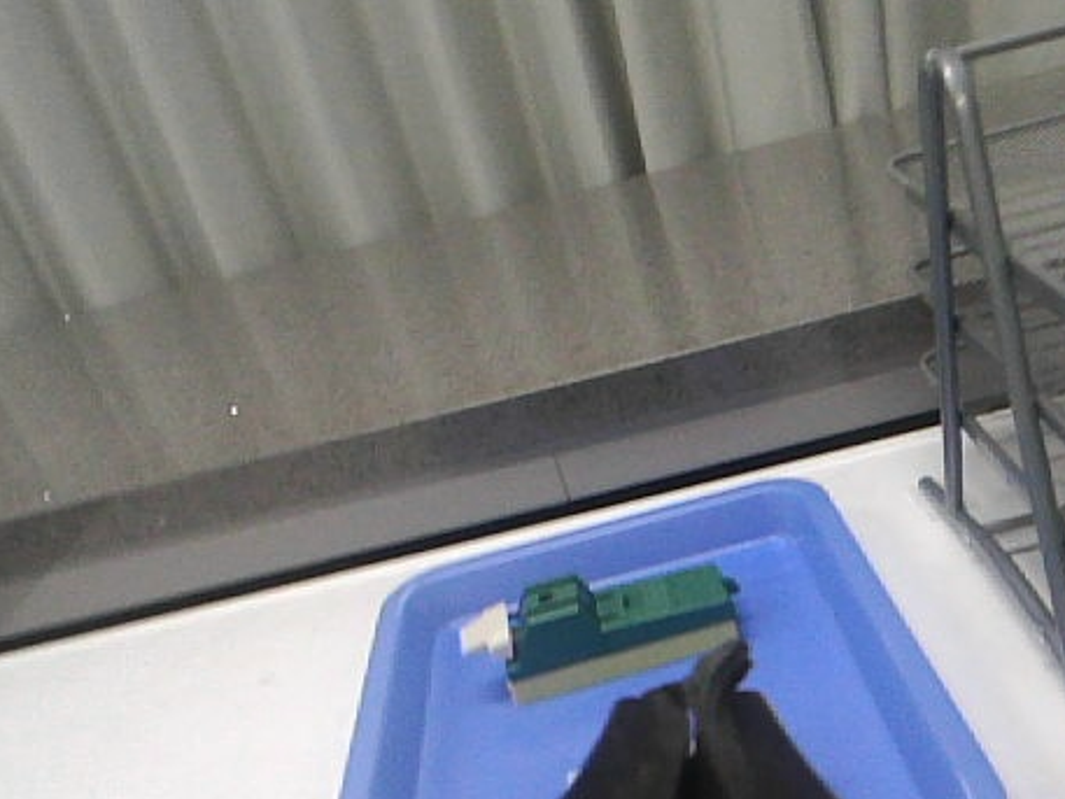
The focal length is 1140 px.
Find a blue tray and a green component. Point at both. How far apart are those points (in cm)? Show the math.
Blue tray: at (460, 767), depth ≈ 54.0 cm
Green component: at (579, 637), depth ≈ 56.2 cm
Offset in the image plane ≈ 8.0 cm
Depth offset = 56.2 - 54.0 = 2.2 cm
Distance = √(offset in the image plane² + depth offset²) = √(8.0² + 2.2²) = 8.3 cm
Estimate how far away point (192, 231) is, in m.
1.178
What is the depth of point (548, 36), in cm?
108.8
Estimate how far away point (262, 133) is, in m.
1.136
